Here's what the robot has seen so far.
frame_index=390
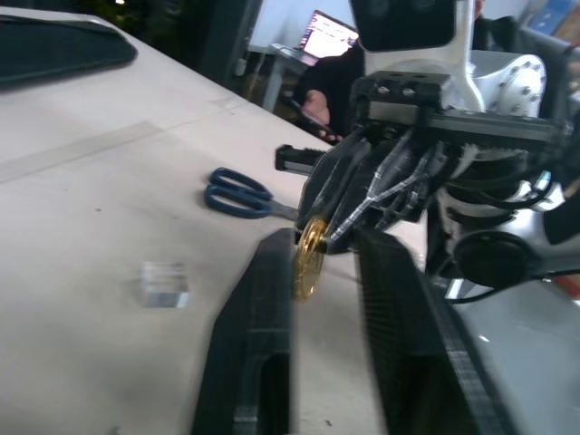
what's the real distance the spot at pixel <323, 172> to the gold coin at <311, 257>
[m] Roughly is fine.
~0.03 meters.
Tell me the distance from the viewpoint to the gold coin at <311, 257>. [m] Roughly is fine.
~0.09 meters.
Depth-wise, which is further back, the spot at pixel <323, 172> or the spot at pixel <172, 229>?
The spot at pixel <172, 229>.
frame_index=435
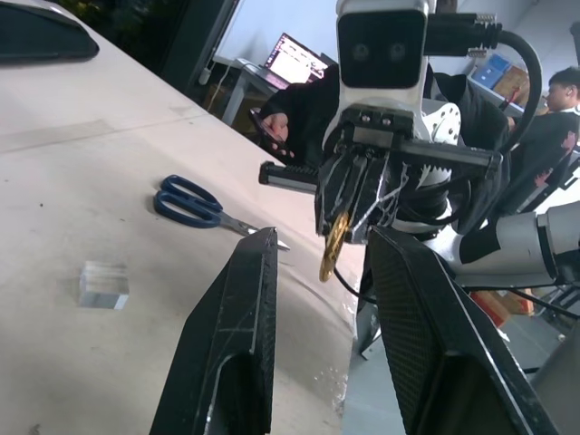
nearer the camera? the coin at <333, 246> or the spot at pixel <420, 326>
The spot at pixel <420, 326>.
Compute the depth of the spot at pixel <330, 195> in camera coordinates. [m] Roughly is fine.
~0.13 meters.
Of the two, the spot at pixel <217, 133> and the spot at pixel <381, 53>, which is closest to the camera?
The spot at pixel <381, 53>.
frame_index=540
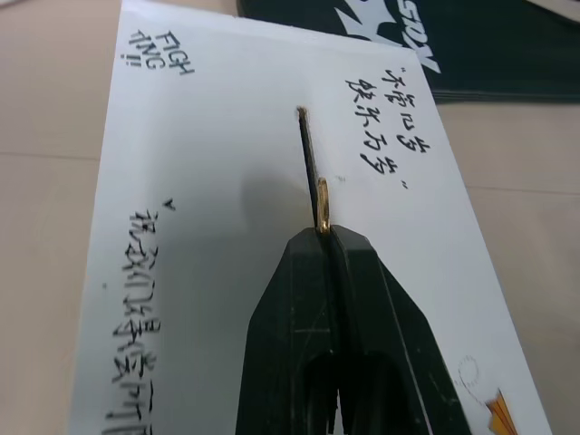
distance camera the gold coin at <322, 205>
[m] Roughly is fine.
~0.11 meters.
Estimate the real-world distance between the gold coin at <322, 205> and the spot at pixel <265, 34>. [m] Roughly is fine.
~0.09 meters.
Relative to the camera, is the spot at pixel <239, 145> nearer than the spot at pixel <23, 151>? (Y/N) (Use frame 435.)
N.
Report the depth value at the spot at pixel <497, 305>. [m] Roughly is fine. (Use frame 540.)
~0.12 meters.
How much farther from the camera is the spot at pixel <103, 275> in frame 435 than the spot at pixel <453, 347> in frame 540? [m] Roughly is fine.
0.15 meters.
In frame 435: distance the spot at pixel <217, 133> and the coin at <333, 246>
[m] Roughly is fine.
~0.56 meters.
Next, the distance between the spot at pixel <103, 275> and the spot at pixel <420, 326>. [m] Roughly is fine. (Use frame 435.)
~0.26 meters.
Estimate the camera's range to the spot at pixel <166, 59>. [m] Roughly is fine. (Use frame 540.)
~0.13 meters.
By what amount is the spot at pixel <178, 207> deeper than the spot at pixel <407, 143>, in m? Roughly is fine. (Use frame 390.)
~0.22 meters.
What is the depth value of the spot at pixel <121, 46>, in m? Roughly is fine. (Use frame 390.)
~0.57 meters.
